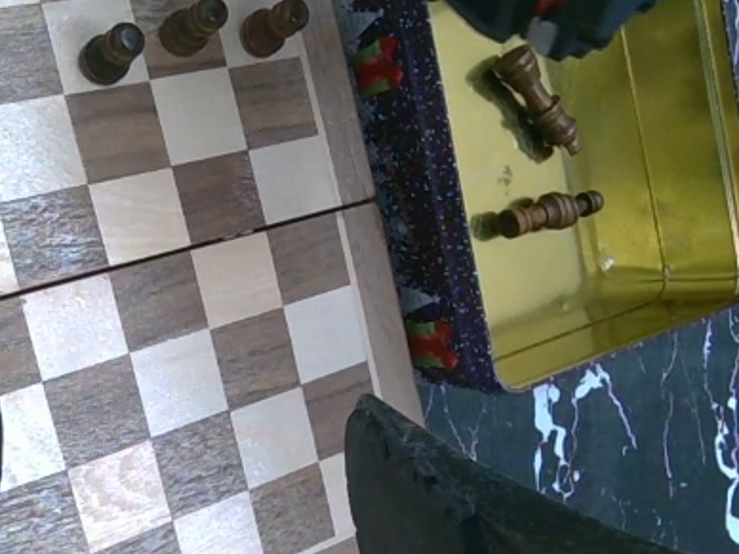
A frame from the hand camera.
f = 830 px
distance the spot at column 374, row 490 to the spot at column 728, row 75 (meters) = 0.344
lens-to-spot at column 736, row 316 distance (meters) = 0.503
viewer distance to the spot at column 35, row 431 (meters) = 0.243
